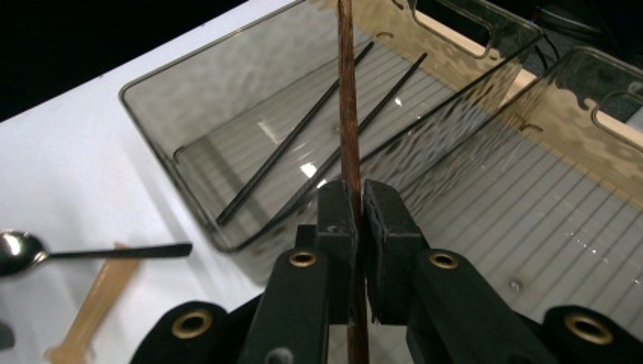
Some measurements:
Please identify which of the surface at (x=87, y=293) and the brown chopstick seen at (x=348, y=91) is nearest the camera.
The brown chopstick seen at (x=348, y=91) is closer.
How far from the brown chopstick seen at (x=348, y=91) is the metal spoon seen at (x=18, y=251) (centimetres)?
The distance is about 28.2 cm.
The metal spoon seen at (x=18, y=251) closer than the surface at (x=558, y=348)? Write 1 for yes and 0 for no.
0
